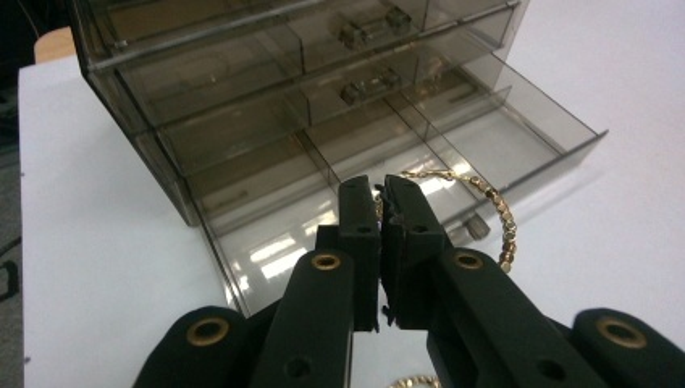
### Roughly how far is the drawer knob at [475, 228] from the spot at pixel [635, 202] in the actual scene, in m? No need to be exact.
0.12 m

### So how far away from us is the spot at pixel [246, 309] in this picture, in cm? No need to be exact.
17 cm

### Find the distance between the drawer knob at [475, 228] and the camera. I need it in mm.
180 mm

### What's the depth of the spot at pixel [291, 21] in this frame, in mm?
146 mm

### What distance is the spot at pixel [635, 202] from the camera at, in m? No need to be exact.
0.21 m

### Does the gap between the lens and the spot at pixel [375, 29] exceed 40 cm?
no

